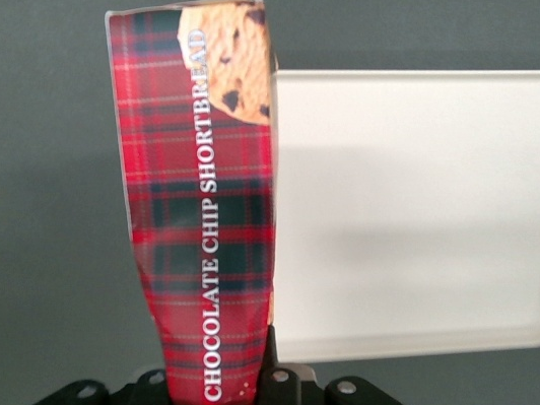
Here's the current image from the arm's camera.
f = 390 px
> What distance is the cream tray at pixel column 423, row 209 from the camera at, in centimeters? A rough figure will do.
38 centimeters
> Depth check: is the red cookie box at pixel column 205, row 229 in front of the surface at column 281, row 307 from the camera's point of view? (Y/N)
Y
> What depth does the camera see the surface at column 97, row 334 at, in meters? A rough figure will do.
0.37 meters
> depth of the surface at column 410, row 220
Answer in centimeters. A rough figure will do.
38 centimeters
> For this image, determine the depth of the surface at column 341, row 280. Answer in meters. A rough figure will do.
0.39 meters
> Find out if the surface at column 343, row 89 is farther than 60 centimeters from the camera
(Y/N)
N
